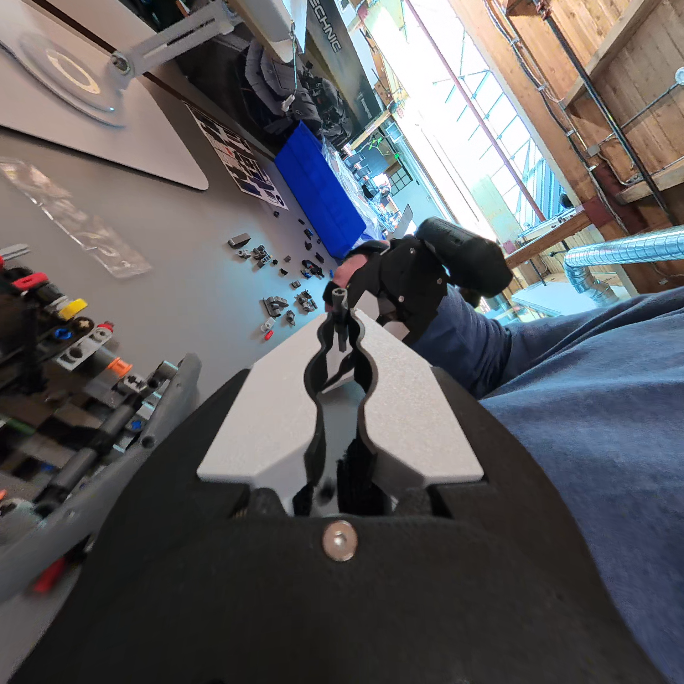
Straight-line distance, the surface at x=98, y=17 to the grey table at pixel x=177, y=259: 375 millimetres.
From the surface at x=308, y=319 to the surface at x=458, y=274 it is 230 millimetres.
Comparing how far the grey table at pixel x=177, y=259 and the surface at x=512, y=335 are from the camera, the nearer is the grey table at pixel x=177, y=259.
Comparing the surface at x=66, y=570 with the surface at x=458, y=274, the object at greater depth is the surface at x=458, y=274.
